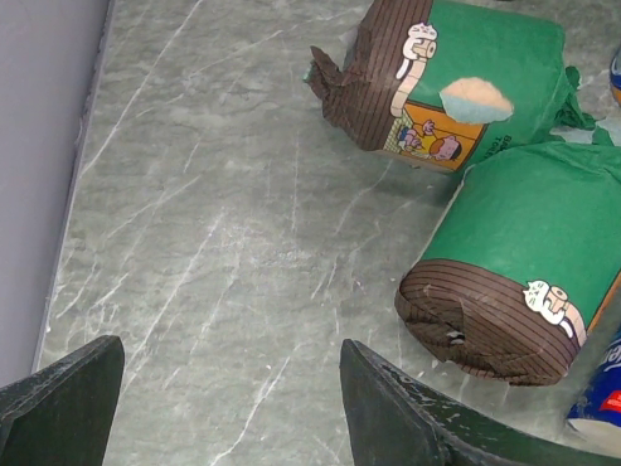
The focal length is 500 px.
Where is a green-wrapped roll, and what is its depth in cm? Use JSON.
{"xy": [445, 85], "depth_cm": 31.0}
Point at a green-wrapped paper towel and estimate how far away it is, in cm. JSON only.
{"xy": [520, 268], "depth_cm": 27.8}
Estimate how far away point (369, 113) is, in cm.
33.4
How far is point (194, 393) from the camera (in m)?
0.380
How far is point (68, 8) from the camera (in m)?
0.411
